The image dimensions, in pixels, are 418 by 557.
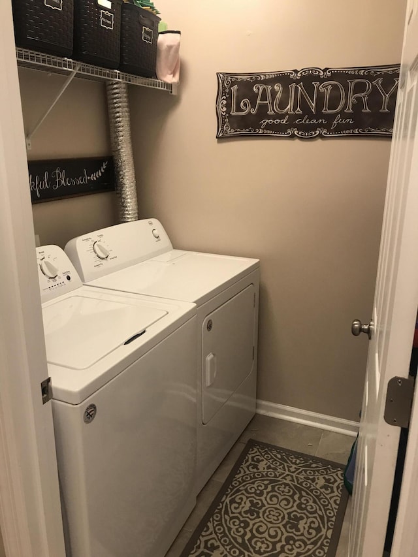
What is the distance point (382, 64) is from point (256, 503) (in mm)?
2025

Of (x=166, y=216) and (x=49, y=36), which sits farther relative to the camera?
(x=166, y=216)

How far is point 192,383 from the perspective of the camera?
183 centimetres

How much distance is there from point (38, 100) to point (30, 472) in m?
1.58

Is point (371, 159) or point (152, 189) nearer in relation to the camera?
point (371, 159)

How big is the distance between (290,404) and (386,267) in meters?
1.64

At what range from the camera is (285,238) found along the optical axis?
241 centimetres

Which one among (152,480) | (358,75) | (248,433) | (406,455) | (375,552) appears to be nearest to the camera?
(406,455)

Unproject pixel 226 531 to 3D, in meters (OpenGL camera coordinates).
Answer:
(0.07, -1.05, -1.91)

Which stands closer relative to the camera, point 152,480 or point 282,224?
point 152,480

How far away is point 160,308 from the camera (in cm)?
171

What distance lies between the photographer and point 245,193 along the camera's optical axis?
7.97ft

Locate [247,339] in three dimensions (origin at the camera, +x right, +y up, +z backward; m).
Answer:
(0.20, -0.32, -2.41)

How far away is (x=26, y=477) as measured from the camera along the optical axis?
107cm

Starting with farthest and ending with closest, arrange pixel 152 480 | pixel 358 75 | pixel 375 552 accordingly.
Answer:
pixel 358 75 → pixel 152 480 → pixel 375 552

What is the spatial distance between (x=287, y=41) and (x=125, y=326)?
5.13ft

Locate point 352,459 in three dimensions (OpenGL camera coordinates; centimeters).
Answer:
(64, -80, -204)

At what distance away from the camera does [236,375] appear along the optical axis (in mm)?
2322

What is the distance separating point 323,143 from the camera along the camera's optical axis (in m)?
2.21

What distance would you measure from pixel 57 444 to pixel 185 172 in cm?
168

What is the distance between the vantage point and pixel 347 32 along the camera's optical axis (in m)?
2.05

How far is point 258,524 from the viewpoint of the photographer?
1.94m

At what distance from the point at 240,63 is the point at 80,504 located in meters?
2.03
